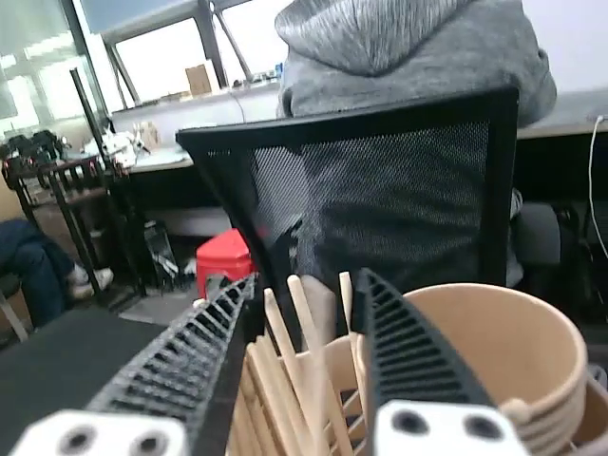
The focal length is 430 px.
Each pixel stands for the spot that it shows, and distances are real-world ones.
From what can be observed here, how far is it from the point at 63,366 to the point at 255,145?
0.379m

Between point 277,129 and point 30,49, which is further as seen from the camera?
point 30,49

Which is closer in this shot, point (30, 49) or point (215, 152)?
point (215, 152)

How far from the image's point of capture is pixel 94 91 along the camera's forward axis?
2.623 metres

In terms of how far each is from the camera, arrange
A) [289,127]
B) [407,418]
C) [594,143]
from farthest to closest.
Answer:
[594,143] > [289,127] > [407,418]

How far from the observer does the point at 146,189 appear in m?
2.285

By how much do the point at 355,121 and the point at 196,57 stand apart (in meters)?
2.100

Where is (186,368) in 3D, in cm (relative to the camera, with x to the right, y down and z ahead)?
(-2.4, 3.1, 9.4)

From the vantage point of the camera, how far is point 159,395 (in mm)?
87

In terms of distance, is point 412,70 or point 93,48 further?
point 93,48

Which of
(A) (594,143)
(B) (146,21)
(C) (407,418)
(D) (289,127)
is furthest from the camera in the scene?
(B) (146,21)

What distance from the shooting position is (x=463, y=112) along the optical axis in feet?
1.778

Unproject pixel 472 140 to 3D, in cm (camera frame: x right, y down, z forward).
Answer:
(22.5, -10.8, 56.0)

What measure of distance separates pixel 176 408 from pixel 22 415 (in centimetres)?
49.8

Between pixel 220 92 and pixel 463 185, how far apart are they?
6.180 feet

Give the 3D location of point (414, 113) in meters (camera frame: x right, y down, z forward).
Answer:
(0.147, -0.139, 0.546)

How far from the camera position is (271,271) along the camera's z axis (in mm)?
772

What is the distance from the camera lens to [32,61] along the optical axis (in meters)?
2.522

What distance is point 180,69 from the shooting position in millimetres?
2478

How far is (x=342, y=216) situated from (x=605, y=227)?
96.6cm

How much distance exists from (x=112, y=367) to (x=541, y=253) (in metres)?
0.722

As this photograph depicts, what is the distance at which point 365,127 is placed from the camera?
0.569m

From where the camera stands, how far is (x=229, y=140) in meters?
0.630
